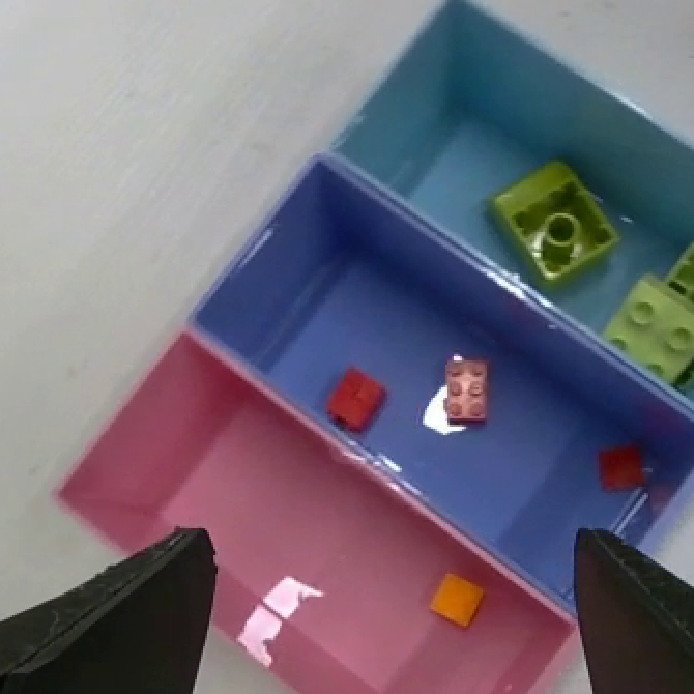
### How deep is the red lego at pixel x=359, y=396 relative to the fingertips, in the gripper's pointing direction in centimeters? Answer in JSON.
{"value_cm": 13.7}

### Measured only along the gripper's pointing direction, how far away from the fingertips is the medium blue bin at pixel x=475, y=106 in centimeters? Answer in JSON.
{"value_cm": 24.0}

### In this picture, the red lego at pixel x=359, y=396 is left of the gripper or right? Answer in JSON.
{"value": "left"}

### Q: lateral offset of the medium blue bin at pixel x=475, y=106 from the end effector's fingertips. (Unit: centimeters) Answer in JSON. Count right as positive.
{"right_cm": 3.0}

